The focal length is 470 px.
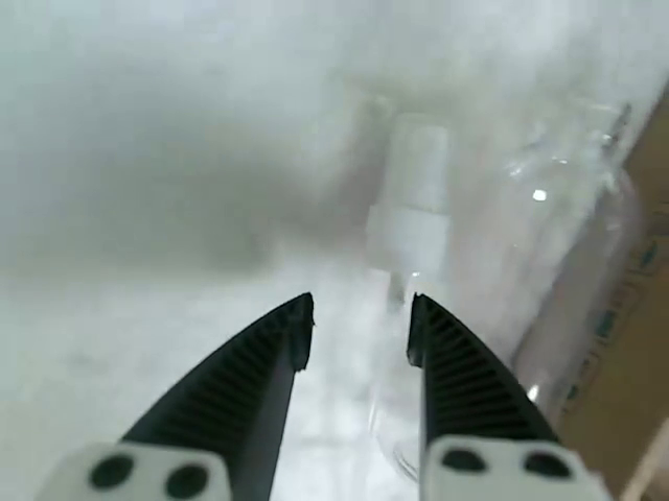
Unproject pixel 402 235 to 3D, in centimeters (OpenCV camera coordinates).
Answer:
(1.8, -0.5, 14.7)

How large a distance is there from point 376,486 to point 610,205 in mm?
128

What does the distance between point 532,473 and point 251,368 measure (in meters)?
0.059

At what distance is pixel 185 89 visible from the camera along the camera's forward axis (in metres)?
0.126

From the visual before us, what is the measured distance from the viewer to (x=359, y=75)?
13.7 centimetres

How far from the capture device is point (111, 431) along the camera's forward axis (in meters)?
0.137

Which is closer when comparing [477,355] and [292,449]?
[477,355]

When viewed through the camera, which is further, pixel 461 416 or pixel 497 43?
pixel 497 43

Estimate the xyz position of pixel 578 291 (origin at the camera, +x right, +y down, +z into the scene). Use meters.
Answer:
(0.081, 0.014, 0.164)

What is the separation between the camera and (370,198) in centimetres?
14.5

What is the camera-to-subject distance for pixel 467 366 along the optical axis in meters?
0.101

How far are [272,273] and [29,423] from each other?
7.8 cm

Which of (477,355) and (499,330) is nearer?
(477,355)

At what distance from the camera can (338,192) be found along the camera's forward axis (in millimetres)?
142

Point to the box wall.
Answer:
[627, 355]

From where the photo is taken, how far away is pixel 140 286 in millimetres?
132

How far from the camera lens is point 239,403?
9.3 centimetres

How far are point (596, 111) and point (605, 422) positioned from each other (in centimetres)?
10.0
